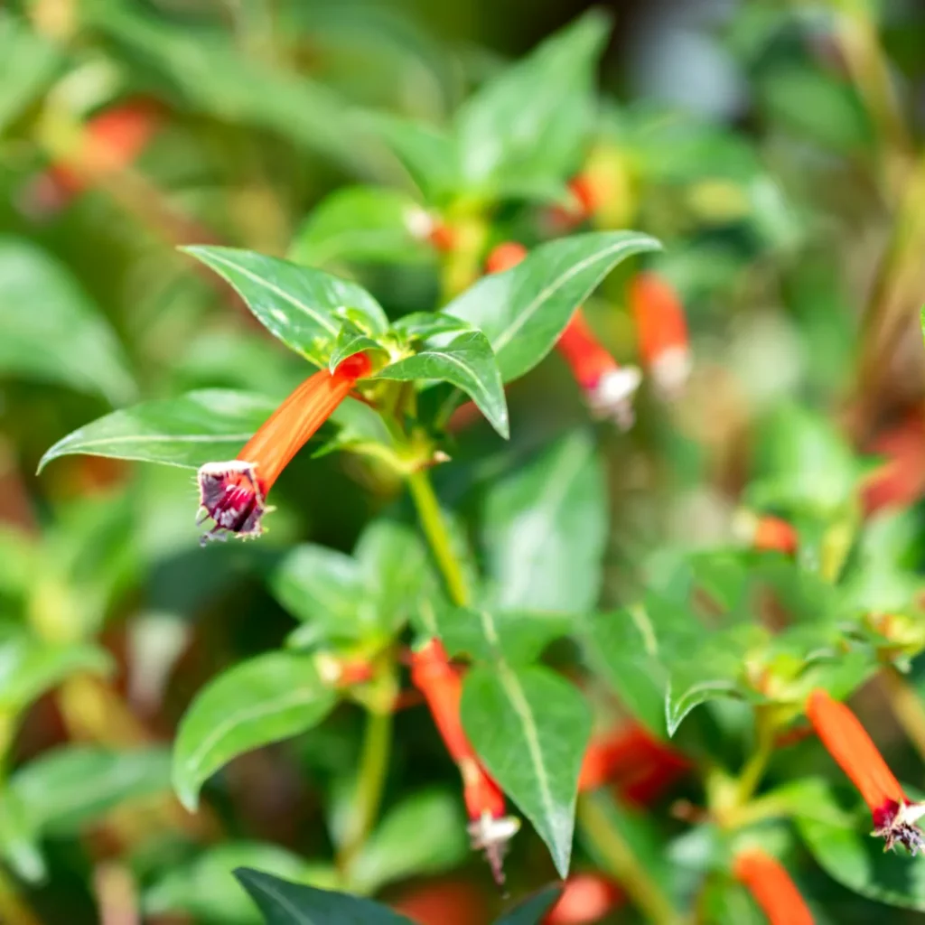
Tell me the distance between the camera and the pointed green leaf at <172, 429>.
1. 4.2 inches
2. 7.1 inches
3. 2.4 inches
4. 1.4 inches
2
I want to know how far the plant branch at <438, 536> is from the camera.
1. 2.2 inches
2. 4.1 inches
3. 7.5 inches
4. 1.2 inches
3
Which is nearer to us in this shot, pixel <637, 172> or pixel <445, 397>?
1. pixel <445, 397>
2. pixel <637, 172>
1
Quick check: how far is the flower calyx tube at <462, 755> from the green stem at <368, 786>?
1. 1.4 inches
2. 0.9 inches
2
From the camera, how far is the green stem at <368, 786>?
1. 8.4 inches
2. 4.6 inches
1
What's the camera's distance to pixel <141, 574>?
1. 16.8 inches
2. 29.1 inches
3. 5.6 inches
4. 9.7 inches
4
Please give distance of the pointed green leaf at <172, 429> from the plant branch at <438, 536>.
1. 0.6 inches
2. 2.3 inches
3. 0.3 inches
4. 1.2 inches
4
